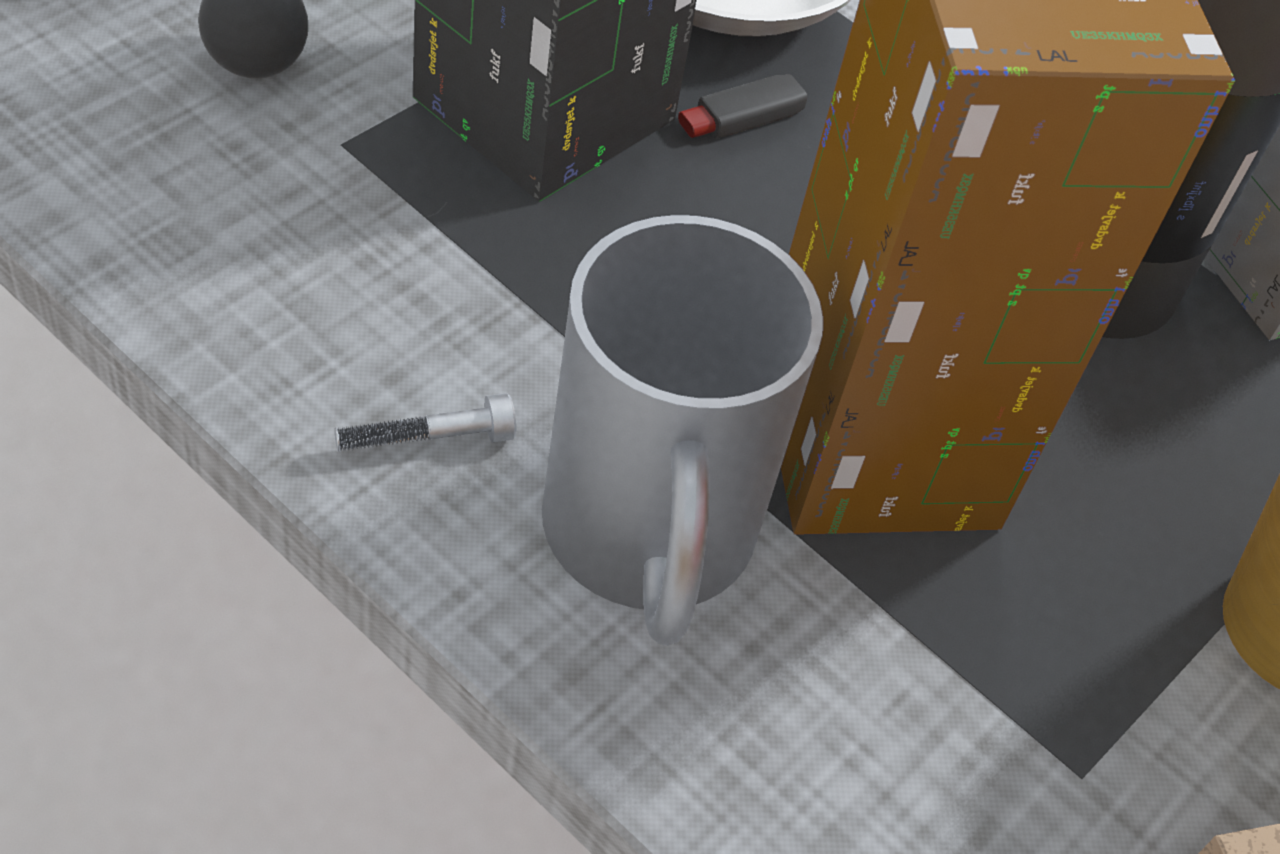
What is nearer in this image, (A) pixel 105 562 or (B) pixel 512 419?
(B) pixel 512 419

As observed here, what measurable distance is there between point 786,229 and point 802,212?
0.10 meters

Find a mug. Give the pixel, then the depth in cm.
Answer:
(645, 439), 45.1 cm

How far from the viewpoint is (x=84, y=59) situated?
63.3 centimetres

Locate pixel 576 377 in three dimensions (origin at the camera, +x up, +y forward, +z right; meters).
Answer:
(0.013, 0.458, -0.017)

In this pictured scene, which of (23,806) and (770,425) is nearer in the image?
(770,425)

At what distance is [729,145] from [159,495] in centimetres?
107.9

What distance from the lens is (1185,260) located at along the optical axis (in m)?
0.58

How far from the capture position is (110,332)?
0.56m

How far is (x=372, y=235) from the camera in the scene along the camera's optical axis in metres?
0.60

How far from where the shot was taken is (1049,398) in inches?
19.49

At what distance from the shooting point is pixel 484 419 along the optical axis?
54.0 cm

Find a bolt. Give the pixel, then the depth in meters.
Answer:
(436, 426), 0.536 meters

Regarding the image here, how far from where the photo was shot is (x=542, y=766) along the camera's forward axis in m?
0.49

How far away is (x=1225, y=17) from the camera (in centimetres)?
50.1

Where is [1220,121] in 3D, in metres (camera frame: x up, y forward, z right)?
(0.095, 0.527, 0.180)

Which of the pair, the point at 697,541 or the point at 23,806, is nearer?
the point at 697,541

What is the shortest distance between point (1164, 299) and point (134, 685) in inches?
43.68

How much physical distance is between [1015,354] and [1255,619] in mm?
121
